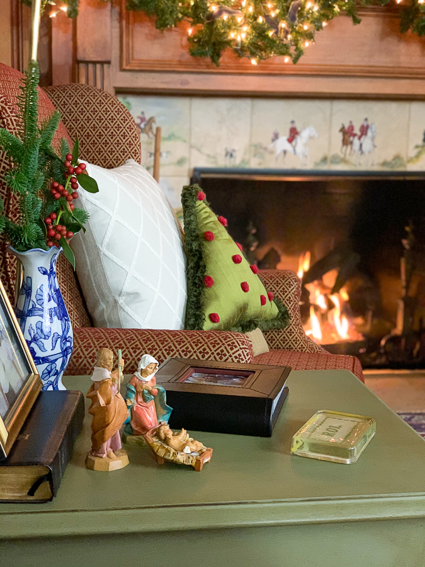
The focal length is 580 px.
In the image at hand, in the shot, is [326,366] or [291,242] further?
[291,242]

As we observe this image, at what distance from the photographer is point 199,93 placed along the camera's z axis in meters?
2.41

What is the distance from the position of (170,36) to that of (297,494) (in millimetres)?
2060

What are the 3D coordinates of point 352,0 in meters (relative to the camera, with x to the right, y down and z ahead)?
(0.53, -1.07, 2.18)

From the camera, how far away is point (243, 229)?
2.62 m

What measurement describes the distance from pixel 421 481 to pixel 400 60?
2.17 meters

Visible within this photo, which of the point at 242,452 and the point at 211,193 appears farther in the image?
the point at 211,193

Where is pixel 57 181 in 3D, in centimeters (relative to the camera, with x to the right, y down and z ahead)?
(-23, -15, 87)

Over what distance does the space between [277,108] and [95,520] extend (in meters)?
2.21

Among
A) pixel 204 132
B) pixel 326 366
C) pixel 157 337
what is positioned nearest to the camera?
pixel 157 337

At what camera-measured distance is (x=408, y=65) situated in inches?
95.2

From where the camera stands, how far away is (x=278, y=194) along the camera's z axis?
260 cm

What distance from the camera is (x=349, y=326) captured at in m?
2.76

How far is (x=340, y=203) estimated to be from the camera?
2.65 m

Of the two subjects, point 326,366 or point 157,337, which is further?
point 326,366

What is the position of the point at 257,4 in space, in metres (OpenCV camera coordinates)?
(0.16, -1.02, 2.11)

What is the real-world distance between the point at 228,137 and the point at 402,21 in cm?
84

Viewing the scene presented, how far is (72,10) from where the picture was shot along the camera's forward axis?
6.89 feet

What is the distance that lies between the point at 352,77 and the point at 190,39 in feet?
2.30

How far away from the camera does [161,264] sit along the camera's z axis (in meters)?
1.33

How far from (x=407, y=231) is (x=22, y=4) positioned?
75.6 inches

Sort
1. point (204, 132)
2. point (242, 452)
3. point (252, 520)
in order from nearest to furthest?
point (252, 520)
point (242, 452)
point (204, 132)

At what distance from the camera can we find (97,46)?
7.34 feet
